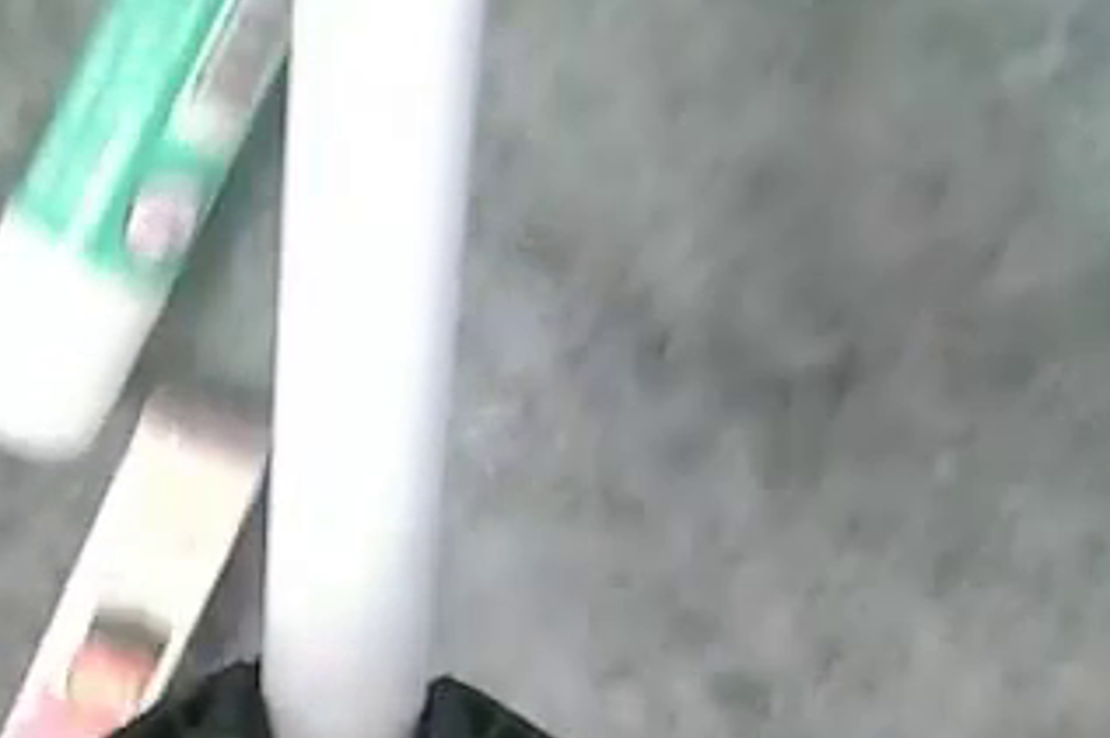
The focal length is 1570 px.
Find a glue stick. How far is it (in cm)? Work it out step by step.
Pixel: (183, 57)
Endpoints: (96, 29), (258, 104)
Size in pixels = √((258 − 96)² + (104 − 29)²) = 179 px
Actual size ≈ 1.9 cm
Distance = focal length × actual size / size in pixels = 1570 × 1.9 / 179 = 16.7 cm
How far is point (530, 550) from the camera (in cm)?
20.6
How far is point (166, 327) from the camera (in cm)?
19.3
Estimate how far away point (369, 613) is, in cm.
12.2
